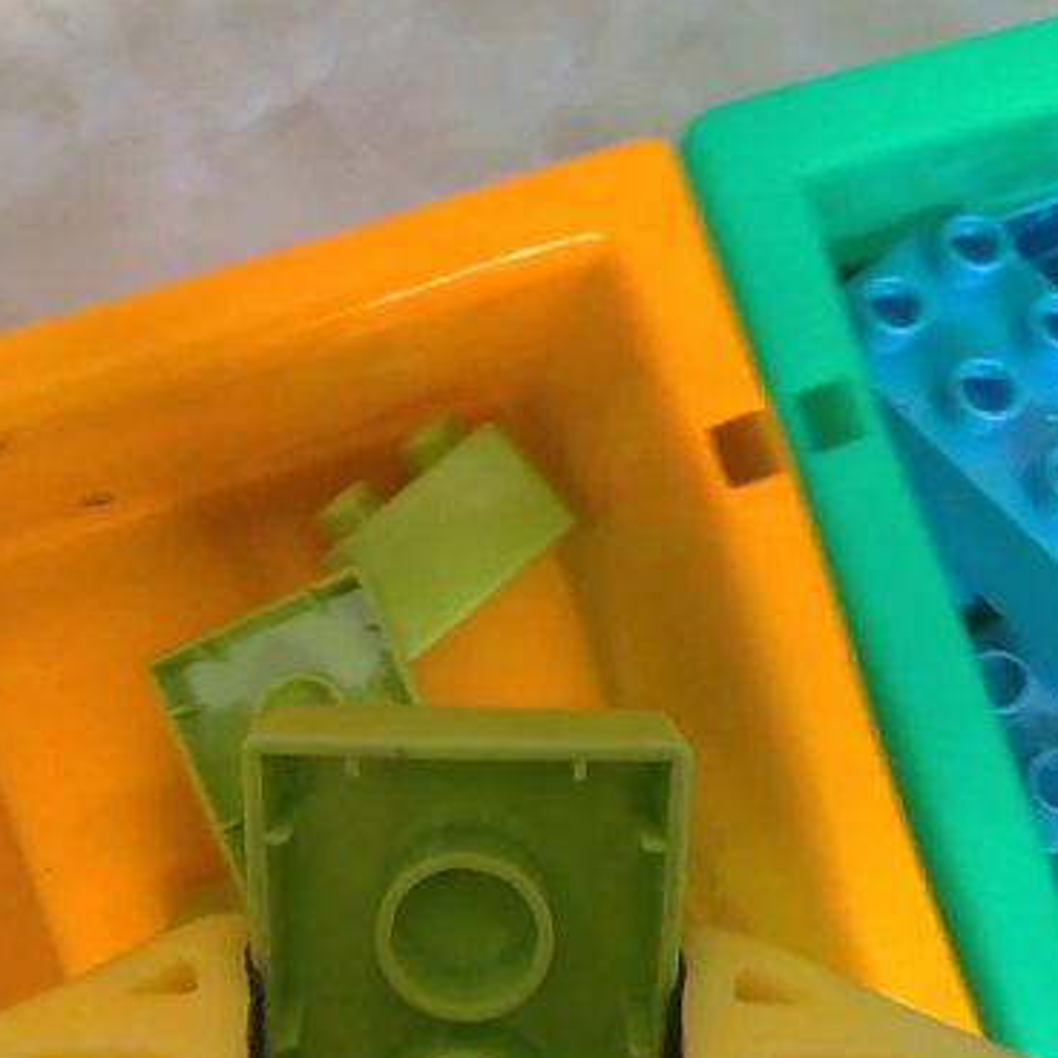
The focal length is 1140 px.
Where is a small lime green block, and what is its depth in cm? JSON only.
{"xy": [314, 648], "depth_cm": 15.0}
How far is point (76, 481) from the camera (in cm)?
14.3
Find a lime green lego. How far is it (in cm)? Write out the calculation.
Pixel: (461, 869)
Endpoints: (263, 983), (674, 983)
Size in the image = 674 − 263 = 411 px
True size ≈ 2.9 cm
Distance = focal length × true size / size in the image = 1140 × 2.9 / 411 = 8.0 cm
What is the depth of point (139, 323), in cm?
11.3
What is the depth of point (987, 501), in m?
0.145
